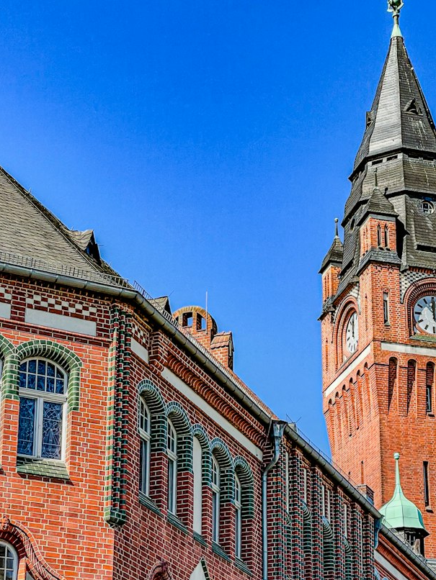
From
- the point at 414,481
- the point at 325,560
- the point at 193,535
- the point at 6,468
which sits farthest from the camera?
the point at 414,481

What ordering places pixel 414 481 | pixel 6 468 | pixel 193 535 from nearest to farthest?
pixel 6 468 < pixel 193 535 < pixel 414 481

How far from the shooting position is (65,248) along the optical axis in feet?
86.7

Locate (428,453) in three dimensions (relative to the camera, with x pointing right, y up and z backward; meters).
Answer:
(10.87, -8.46, -77.46)

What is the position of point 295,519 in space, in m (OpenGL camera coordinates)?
(1.68, -5.01, -32.75)

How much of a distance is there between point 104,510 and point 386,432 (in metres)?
55.1

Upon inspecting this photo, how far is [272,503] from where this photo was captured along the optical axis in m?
31.5

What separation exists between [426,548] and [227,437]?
46.5 meters

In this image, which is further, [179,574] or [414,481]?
[414,481]

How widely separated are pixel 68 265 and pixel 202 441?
490cm

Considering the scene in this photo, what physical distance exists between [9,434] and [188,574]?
16.7 ft

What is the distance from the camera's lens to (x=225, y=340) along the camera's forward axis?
3855 centimetres

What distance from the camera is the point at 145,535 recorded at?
24864mm

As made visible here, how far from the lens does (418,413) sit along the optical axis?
78.7 metres

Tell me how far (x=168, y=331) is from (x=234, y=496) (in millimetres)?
4821

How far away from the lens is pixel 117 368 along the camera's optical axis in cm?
2478

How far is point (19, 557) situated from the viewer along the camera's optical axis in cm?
2286

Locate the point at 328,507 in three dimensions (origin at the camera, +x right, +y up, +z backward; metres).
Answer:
(2.63, -5.18, -35.64)

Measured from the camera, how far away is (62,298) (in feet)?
81.2

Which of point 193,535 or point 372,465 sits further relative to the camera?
point 372,465

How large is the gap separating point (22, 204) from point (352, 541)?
14002 mm

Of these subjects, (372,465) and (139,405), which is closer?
(139,405)

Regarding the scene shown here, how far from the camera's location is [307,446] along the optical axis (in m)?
33.5
